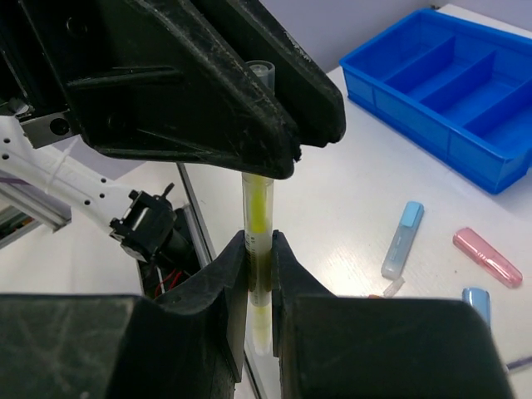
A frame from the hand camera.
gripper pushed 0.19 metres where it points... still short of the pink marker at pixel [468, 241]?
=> Nope.
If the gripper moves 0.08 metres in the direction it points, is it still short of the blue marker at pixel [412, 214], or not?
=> Yep.
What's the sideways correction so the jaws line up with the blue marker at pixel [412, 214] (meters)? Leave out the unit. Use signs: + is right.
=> +0.198
